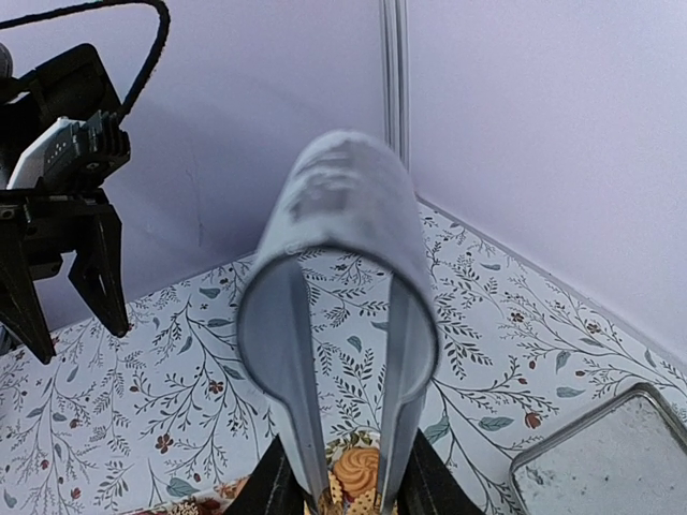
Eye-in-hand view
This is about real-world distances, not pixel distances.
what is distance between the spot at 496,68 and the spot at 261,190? 377 mm
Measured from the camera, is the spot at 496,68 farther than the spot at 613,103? yes
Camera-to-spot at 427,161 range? 579 mm
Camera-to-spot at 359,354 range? 346 mm
